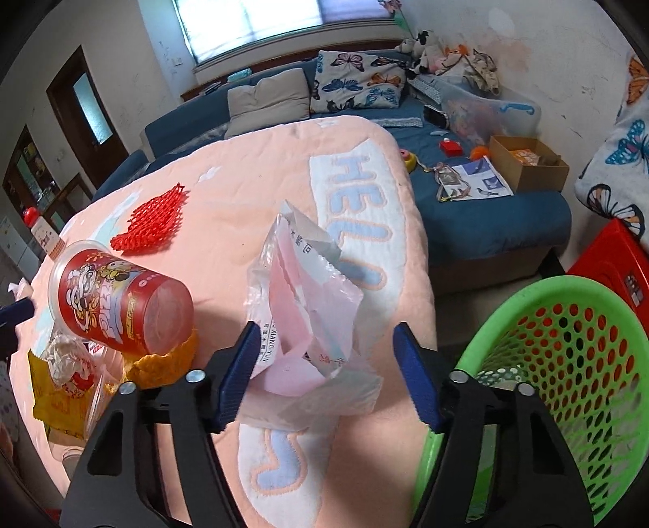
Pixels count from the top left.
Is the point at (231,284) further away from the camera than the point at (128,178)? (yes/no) No
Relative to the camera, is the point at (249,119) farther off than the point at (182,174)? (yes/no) Yes
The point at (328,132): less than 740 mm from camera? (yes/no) Yes
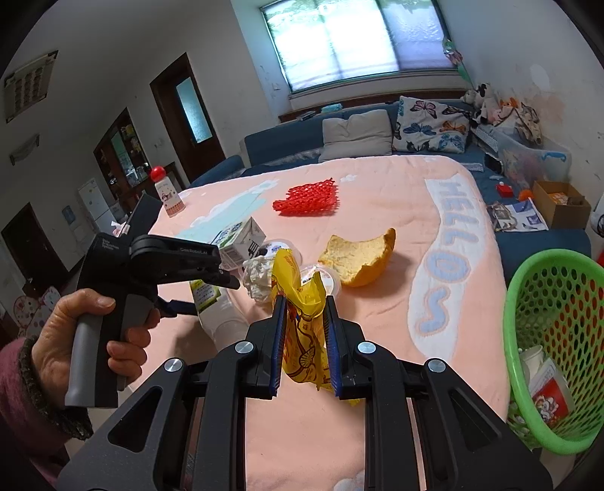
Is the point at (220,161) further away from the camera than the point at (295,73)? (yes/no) Yes
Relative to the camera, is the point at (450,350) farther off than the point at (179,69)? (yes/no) No
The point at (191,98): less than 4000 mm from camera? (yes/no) Yes
